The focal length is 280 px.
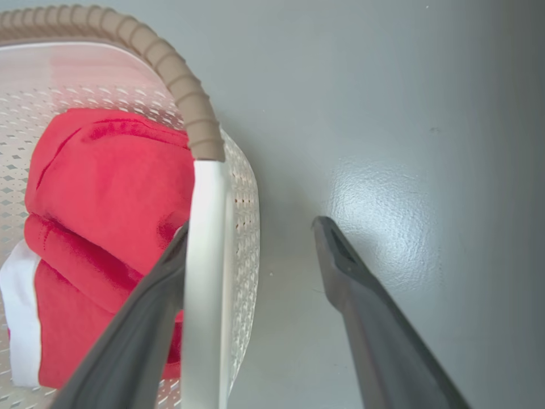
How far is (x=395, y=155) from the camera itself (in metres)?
0.209

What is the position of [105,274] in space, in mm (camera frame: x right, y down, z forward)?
(-90, 38, 143)

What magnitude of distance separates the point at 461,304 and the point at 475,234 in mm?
49

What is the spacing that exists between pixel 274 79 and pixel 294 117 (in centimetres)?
3.6

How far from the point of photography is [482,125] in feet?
0.645

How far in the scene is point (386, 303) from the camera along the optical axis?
0.072 meters

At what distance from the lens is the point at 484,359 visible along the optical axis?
199 mm

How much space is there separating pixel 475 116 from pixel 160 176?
8.24 inches

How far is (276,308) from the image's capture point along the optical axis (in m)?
0.230

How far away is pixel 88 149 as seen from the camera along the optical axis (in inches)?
5.65

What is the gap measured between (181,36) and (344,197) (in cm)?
19.5

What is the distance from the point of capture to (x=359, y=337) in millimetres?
71

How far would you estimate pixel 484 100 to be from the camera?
0.644ft

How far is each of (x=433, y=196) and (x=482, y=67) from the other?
93 millimetres

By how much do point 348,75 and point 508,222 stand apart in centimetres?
14.9

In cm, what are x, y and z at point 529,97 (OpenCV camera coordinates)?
(16.9, -7.1, 19.0)

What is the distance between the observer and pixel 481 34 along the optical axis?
196 millimetres

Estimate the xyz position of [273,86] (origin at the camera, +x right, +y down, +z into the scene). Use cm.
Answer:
(0.1, -9.6, 22.4)
